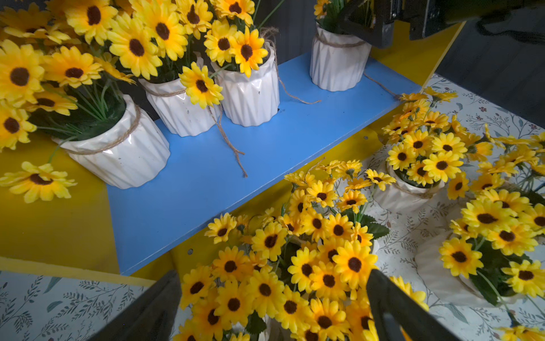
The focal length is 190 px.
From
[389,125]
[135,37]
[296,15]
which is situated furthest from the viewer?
[296,15]

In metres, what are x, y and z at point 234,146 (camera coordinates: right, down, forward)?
(-0.055, -0.033, 0.280)

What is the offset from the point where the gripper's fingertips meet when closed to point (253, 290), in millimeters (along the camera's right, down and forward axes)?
(-17, 53, 80)

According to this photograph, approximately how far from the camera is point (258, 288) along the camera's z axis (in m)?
0.175

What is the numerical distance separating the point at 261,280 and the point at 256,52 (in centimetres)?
21.2

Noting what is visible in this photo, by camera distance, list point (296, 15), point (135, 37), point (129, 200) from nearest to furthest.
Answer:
1. point (135, 37)
2. point (129, 200)
3. point (296, 15)

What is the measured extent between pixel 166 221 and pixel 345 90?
32.9 centimetres

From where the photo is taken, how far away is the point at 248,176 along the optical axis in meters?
0.253

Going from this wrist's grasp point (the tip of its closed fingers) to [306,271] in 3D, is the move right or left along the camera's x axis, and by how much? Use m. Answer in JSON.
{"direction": "right", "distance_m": 0.037}

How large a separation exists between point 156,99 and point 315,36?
252mm

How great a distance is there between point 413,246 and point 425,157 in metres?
0.154

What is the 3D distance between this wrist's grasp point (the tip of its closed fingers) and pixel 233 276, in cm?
11.8

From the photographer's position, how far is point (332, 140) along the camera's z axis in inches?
10.84

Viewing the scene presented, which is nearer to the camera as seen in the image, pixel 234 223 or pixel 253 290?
pixel 253 290

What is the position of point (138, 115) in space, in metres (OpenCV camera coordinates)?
(-0.155, -0.060, 0.222)

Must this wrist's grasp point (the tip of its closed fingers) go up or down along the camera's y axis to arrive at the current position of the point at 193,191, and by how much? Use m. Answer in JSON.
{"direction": "up", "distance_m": 0.024}

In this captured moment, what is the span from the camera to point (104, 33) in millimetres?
152

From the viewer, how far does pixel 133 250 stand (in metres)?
0.211

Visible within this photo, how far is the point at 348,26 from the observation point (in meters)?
0.231

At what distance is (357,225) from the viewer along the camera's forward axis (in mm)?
213

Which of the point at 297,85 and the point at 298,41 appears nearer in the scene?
the point at 297,85

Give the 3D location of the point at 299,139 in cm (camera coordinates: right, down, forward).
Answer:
(3.9, -4.2, 28.0)

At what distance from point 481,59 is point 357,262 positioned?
2.294ft

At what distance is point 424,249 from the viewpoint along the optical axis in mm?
302

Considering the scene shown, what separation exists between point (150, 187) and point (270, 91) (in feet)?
0.677

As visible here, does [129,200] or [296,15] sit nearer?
[129,200]

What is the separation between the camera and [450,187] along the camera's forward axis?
27.4cm
